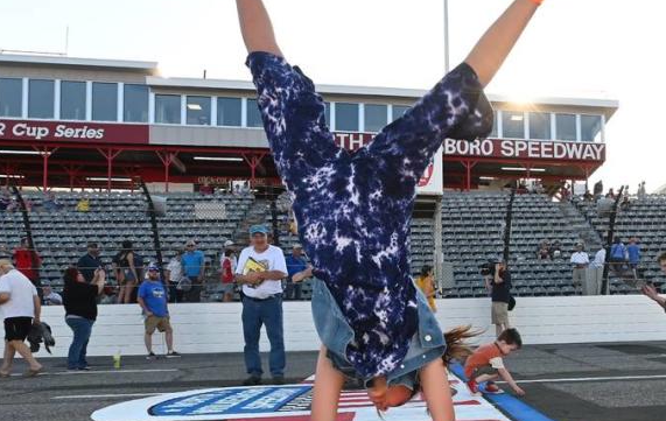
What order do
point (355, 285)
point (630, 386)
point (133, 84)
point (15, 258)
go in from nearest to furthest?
1. point (355, 285)
2. point (630, 386)
3. point (15, 258)
4. point (133, 84)

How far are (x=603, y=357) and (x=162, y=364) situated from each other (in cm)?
643

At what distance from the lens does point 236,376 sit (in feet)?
27.1

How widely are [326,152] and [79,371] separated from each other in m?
8.69

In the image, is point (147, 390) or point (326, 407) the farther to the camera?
point (147, 390)

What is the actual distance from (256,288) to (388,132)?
5.45 m

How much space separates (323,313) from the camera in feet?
7.15

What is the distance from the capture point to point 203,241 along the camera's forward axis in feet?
65.1

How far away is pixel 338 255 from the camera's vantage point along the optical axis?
211cm

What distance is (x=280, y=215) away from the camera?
19.4 meters

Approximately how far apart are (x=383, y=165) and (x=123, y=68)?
30250mm

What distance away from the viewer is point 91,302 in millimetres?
10386

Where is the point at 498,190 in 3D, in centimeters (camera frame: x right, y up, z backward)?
(765, 92, -3115)

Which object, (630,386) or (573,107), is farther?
(573,107)

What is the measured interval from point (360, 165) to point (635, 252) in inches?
606

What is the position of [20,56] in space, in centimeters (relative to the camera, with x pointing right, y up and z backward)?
(-1272, 632, -2977)

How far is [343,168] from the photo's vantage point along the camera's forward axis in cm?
217

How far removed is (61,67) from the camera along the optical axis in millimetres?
30167

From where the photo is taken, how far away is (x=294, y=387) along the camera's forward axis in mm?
6690

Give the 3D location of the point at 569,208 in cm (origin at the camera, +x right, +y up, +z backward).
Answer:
(802, 8, -2264)

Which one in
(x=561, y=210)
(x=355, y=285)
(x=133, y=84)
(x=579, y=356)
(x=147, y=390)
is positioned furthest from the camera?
(x=133, y=84)

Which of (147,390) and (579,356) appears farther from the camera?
(579,356)

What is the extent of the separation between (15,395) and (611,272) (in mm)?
10941
